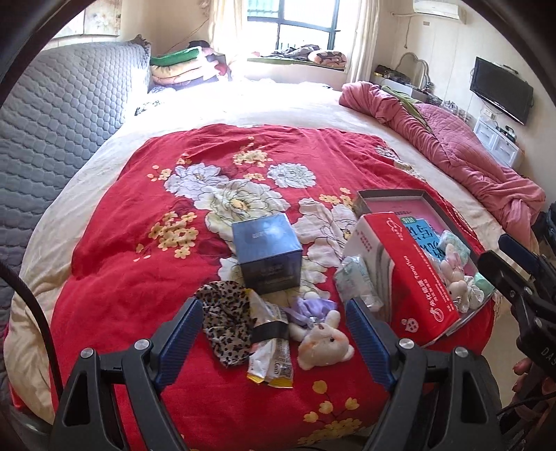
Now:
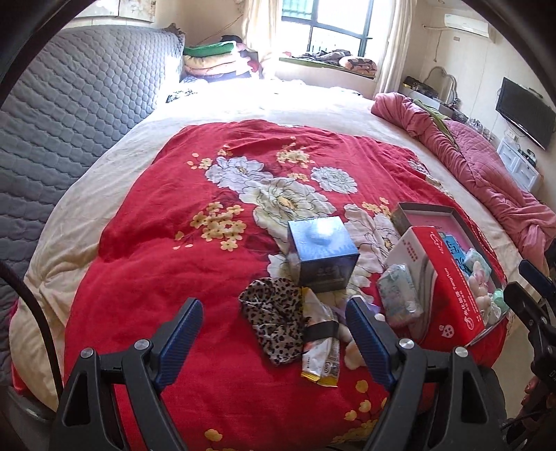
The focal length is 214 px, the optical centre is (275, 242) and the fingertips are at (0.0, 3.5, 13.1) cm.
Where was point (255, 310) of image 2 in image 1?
[204, 314]
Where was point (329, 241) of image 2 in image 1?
[271, 240]
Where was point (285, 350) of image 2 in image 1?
[235, 353]
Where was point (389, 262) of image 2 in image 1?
[345, 254]
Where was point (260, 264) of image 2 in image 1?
[212, 269]
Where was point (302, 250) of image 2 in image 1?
[243, 251]
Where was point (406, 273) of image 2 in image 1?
[360, 265]
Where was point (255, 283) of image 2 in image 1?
[203, 288]
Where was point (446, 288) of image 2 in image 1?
[406, 277]
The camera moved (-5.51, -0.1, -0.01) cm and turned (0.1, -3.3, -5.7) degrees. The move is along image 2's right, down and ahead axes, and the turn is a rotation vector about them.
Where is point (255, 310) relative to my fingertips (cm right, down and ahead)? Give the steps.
In image 1: (204, 314)
Lens distortion: too large to triangulate
Depth by eye: about 23.6 cm
Right of the camera: about -2.3 cm
Down from the camera: about 7.8 cm
From the fingertips = (right, down, depth) - fingertips = (-2.3, 7.8, 23.6) - (0.0, 3.5, 13.1) = (-2.3, 4.3, 10.5) cm
If I closed now, would that point be between the fingertips? no
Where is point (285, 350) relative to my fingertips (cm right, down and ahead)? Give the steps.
In image 1: (235, 353)
Lens distortion: too large to triangulate
Depth by eye: about 21.1 cm
Right of the camera: about 1.1 cm
Down from the camera: about 11.7 cm
From the fingertips = (right, down, depth) - fingertips = (1.1, 11.7, 21.1) - (0.0, 3.5, 13.1) = (1.1, 8.2, 8.0) cm
If I closed now, would that point be between the fingertips? no
